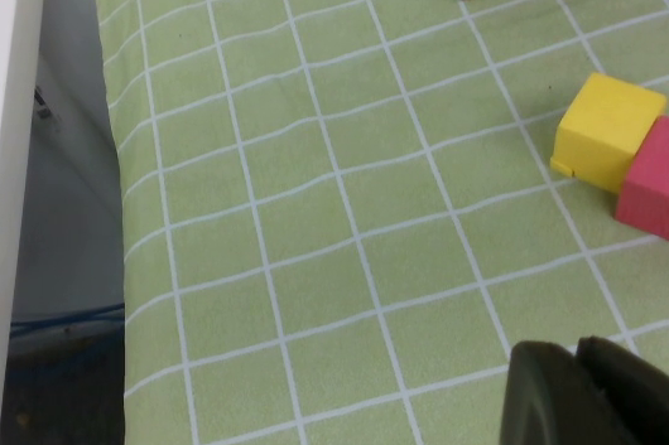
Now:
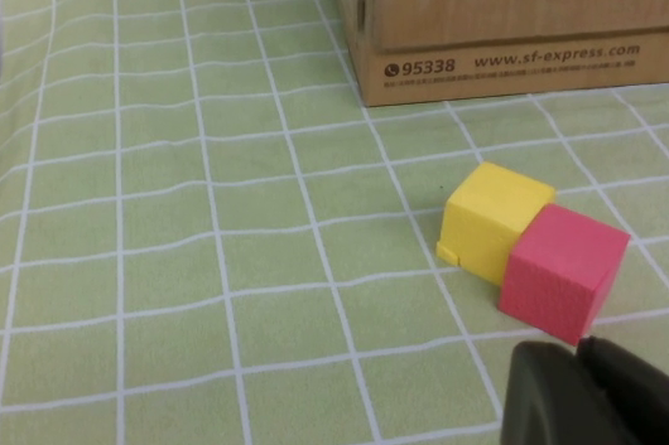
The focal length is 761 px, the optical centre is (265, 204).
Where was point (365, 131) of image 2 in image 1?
[465, 31]
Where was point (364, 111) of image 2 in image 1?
[461, 5]
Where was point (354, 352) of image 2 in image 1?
[481, 280]
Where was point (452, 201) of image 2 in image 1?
[563, 125]
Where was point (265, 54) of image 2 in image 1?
out of view
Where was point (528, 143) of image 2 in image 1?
[637, 19]
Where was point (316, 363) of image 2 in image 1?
[447, 295]
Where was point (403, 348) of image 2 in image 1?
[526, 270]
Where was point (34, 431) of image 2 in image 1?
[220, 381]
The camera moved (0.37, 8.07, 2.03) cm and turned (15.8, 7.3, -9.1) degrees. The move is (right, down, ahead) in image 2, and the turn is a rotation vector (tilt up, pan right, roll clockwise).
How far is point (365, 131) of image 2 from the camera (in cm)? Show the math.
Same point in image 1: (465, 31)
Lens distortion: small
With the camera's turn undone = (465, 31) rotated by (-15.8, -7.3, 9.1) degrees = (369, 269)
Shift in y = 269 - 131 = 138 px
Pixels from centre = 269 - 204 = 65 px
Depth = (focal length * move down - pixels from centre * move ahead) / shift = (761 * 8.07 - 65 * 2.03) / 138 = (6141.27 - 131.95) / 138 = 6009.32 / 138 = 43.5 cm
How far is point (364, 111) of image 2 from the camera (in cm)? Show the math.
Same point in image 1: (461, 5)
Lens distortion: small
With the camera's turn undone = (461, 5) rotated by (-15.8, -7.3, 9.1) degrees = (367, 245)
Shift in y = 245 - 111 = 134 px
Pixels from centre = 245 - 204 = 41 px
Depth = (focal length * move down - pixels from centre * move ahead) / shift = (761 * 8.07 - 41 * 2.03) / 134 = (6141.27 - 83.23) / 134 = 6058.04 / 134 = 45.2 cm
